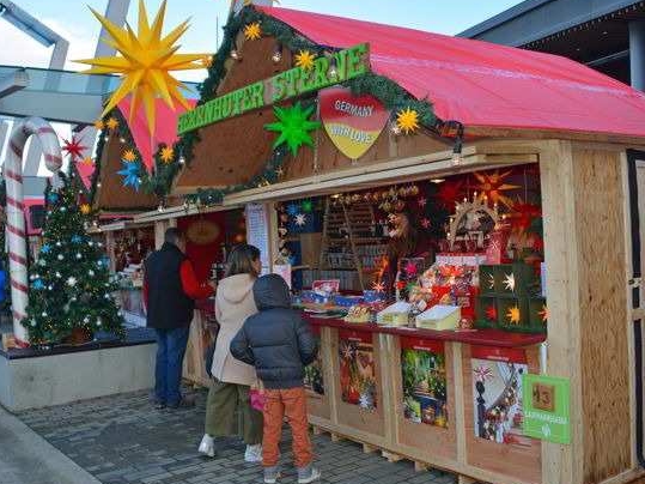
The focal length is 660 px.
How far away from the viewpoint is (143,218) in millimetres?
10924

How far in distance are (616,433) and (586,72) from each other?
4068 mm

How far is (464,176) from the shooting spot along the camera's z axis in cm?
707

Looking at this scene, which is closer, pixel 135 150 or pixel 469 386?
pixel 469 386

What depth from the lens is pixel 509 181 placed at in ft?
21.5

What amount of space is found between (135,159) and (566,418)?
5544 millimetres

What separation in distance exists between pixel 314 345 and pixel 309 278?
3969 millimetres

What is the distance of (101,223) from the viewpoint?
1510cm

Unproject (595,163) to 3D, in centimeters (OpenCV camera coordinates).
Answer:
(180, -52, 425)

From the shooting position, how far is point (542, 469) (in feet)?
13.5

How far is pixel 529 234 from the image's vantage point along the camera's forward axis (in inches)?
191

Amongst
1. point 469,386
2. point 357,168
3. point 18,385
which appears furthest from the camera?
point 18,385

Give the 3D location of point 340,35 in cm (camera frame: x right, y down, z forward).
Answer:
(14, -158, 504)

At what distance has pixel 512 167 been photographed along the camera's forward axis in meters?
6.39

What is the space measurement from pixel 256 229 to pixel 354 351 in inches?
96.8

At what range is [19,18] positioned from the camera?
30354 mm

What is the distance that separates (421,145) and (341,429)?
8.61 ft

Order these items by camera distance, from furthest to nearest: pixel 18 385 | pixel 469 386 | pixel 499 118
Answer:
1. pixel 18 385
2. pixel 469 386
3. pixel 499 118

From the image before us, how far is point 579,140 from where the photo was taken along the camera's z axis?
4.14 metres

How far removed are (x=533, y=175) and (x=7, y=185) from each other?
6.66 m

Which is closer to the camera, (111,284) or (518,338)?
(518,338)

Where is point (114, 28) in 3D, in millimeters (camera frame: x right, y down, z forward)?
(-1956, -2011, 6266)

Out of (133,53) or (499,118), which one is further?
(133,53)
